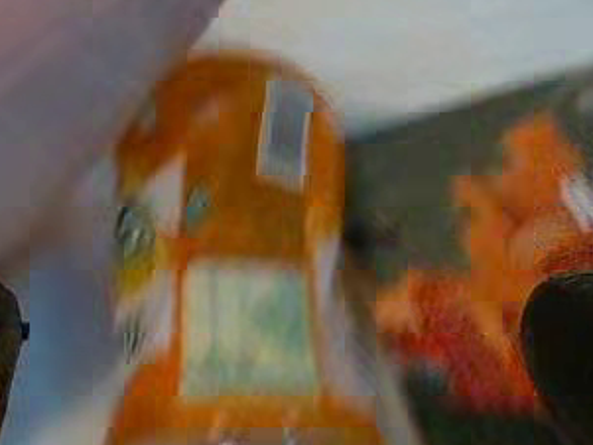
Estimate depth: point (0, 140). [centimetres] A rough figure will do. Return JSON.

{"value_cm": 13}

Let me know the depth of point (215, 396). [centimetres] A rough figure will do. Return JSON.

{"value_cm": 14}

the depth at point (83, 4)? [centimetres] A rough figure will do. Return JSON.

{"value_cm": 14}

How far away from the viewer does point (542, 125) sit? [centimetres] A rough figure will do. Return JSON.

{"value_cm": 20}

